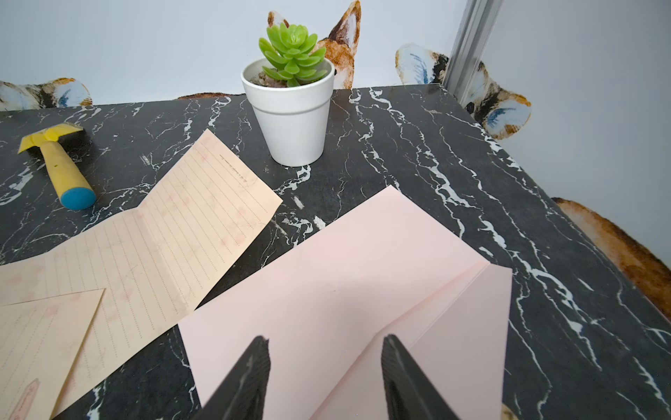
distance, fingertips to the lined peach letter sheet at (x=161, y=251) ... 0.180m
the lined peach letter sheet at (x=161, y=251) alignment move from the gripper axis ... left: 0.143m; down: 0.031m
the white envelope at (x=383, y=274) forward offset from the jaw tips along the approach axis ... 0.083m
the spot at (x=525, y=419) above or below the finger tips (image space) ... below
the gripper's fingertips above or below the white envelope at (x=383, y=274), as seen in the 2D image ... below
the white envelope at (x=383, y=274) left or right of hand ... right
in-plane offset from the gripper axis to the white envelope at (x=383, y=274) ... right: 0.044m; down: 0.036m
